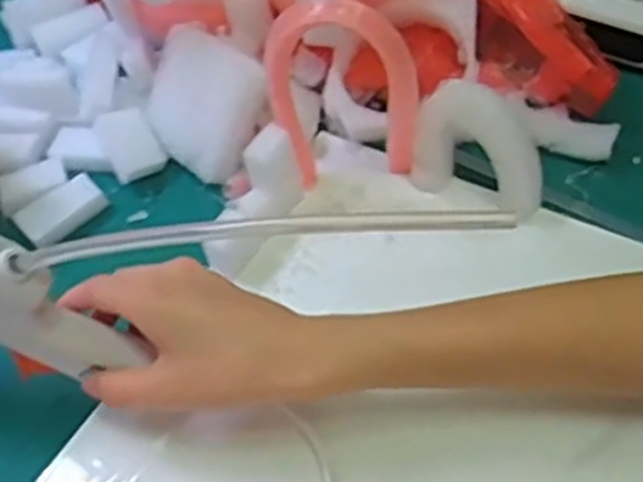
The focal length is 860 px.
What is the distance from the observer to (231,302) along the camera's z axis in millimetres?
382

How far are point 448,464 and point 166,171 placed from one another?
0.261 m

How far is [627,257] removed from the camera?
0.462 m

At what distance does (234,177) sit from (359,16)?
14.8cm

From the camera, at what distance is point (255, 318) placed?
0.376 m

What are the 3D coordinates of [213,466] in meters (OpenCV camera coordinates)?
(-0.049, 0.104, 0.410)

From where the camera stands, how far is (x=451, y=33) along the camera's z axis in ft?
1.755

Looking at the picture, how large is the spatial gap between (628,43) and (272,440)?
1.110 ft

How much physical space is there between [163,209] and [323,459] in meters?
0.199

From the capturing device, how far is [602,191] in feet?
1.626

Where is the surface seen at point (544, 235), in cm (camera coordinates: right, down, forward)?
(12.6, -0.3, 47.1)

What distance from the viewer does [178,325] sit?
0.371 meters

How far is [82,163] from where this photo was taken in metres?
0.547

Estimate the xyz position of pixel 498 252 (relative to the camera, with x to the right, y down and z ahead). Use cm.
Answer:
(10.0, 0.7, 47.5)

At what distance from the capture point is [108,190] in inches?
21.42

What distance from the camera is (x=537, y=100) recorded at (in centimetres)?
53.0

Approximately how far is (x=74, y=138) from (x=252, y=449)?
0.811 ft
